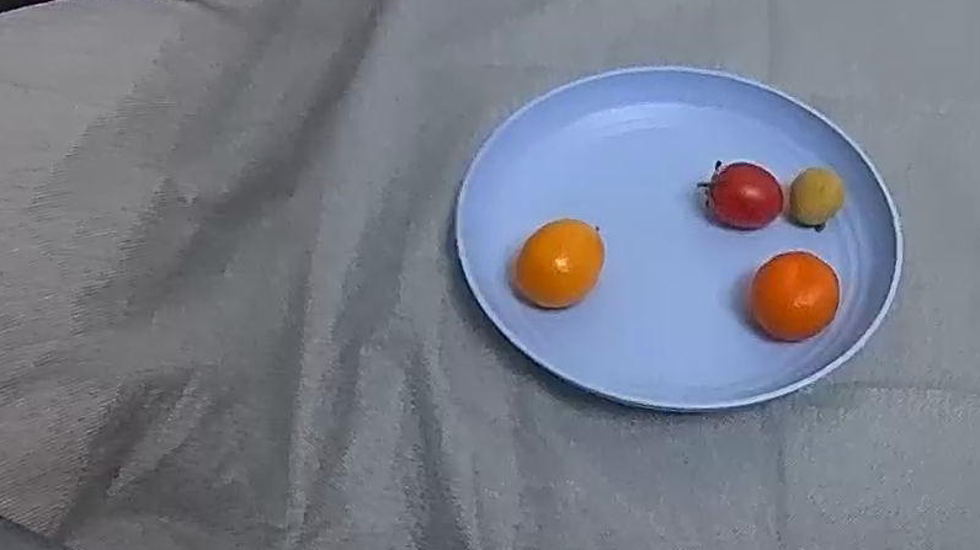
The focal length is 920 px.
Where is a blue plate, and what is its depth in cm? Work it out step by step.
Pixel: (618, 149)
Edges: (456, 220), (900, 257)
Size in the image = sqrt((900 - 456)^2 + (257 - 220)^2) = 446 px
Real size ≈ 19.2 cm
Distance from the camera = focal length * real size / size in the image = 920 * 19.2 / 446 = 39.6 cm
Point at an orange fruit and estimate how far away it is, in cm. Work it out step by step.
Pixel: (795, 288)
Edges: (750, 295), (840, 295)
Size in the image = 840 - 750 = 90 px
Real size ≈ 3.7 cm
Distance from the camera = focal length * real size / size in the image = 920 * 3.7 / 90 = 37.8 cm
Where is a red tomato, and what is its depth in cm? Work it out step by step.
Pixel: (741, 193)
Edges: (704, 196), (783, 196)
Size in the image = 783 - 704 = 79 px
Real size ≈ 3.5 cm
Distance from the camera = focal length * real size / size in the image = 920 * 3.5 / 79 = 40.8 cm
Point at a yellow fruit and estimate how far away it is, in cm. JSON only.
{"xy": [816, 193], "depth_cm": 40.2}
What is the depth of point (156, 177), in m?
0.28
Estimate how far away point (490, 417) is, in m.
0.35
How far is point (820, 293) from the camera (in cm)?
36.4
